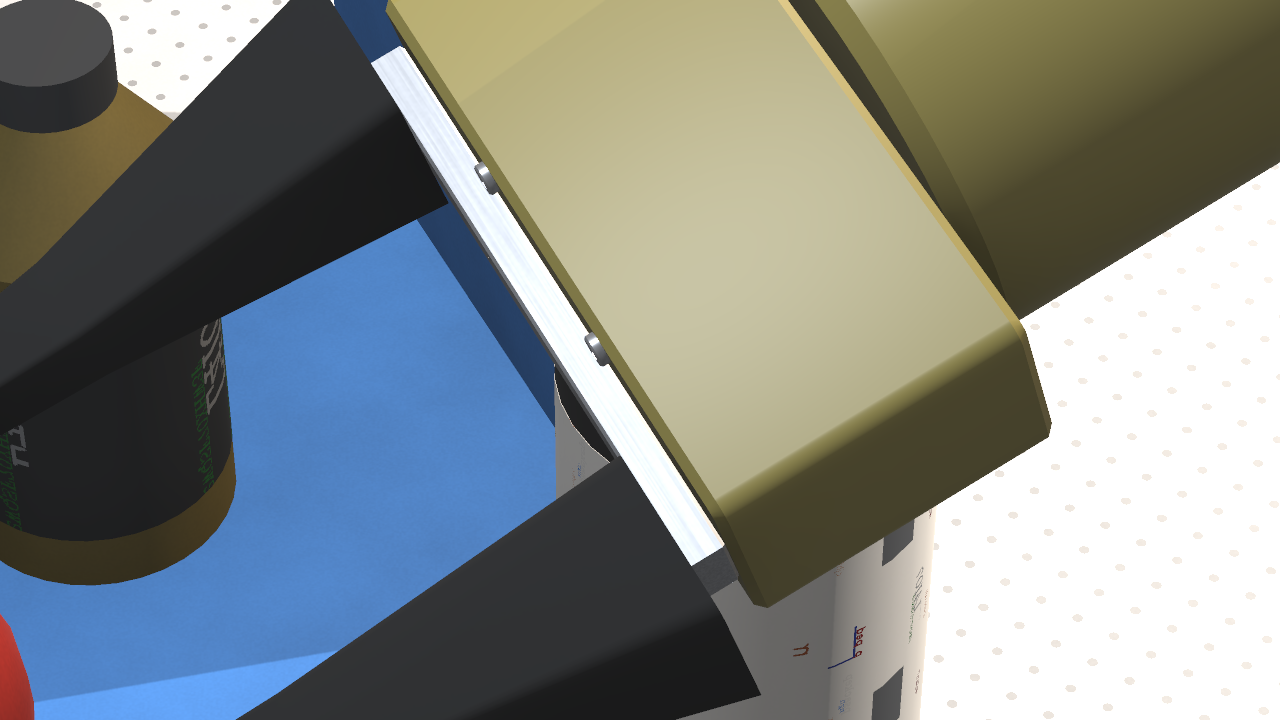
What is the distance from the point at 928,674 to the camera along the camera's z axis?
90.9 centimetres

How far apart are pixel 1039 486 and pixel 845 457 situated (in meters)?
0.422

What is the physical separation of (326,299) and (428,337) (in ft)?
0.096

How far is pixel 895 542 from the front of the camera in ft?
2.506

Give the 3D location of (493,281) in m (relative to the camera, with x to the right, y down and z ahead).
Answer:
(-0.036, -0.019, 0.964)

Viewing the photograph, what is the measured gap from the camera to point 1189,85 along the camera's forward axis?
54.7 cm

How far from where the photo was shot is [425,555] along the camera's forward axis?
3.032ft

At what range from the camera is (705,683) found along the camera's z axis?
54.3 centimetres

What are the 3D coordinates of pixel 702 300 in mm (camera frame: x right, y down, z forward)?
(9, -8, 548)

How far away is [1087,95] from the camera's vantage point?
543 mm

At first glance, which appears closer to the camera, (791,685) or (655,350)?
(655,350)

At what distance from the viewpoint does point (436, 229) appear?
99.5 cm

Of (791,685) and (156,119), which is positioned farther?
(156,119)

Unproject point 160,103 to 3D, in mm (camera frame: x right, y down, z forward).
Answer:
(-127, -68, 1052)

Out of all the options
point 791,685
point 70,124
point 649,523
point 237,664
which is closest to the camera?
point 649,523

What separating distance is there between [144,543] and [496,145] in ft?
1.196

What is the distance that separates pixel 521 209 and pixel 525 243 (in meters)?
0.011

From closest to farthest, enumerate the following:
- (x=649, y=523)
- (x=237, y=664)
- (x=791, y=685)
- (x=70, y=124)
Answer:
1. (x=649, y=523)
2. (x=791, y=685)
3. (x=70, y=124)
4. (x=237, y=664)

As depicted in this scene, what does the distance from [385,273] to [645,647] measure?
47.2cm

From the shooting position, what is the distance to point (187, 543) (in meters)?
0.921

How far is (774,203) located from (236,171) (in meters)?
0.083

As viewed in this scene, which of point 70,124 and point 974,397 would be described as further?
point 70,124

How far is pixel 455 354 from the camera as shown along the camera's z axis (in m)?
0.973
